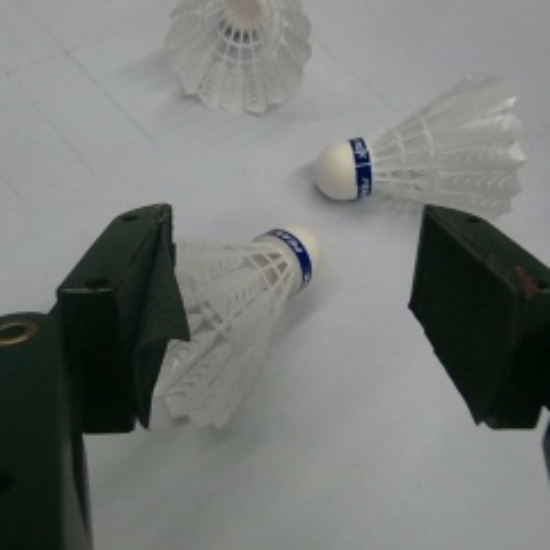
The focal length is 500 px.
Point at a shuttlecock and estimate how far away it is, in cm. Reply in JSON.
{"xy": [237, 303], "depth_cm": 14.8}
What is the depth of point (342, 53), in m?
0.278
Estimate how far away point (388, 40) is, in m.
0.293
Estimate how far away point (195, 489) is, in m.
0.158
